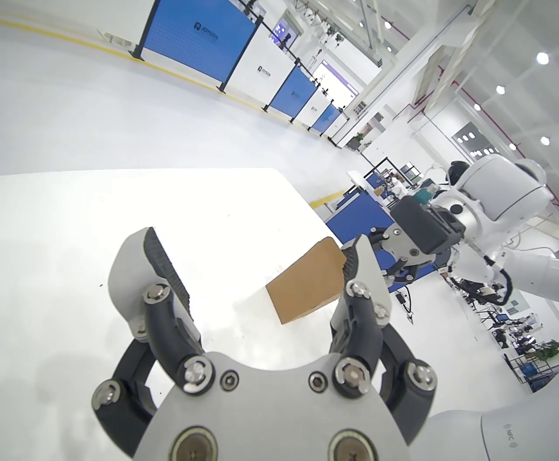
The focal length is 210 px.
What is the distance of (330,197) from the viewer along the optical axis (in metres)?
3.562

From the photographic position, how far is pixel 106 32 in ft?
5.957

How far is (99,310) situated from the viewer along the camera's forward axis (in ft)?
0.745

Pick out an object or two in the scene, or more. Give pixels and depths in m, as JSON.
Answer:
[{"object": "carton", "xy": [305, 283], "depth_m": 0.349}]

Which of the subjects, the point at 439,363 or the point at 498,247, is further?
the point at 439,363

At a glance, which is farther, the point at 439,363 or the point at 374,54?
the point at 374,54

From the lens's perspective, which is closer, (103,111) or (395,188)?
(103,111)

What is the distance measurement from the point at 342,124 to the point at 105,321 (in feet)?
22.389

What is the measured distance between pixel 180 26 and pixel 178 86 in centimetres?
62.7

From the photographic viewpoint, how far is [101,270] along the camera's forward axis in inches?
9.90

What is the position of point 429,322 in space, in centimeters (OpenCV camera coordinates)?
(249.7, 137.6, 320.1)

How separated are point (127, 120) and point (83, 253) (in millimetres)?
1761

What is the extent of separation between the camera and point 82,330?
20.7 cm

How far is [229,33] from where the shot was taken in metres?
2.621

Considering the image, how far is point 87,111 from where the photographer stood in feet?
4.269

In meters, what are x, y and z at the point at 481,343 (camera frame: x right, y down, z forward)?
(4.628, 2.380, 4.236)

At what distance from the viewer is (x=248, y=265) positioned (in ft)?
1.380

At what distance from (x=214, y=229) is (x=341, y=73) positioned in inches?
277.93
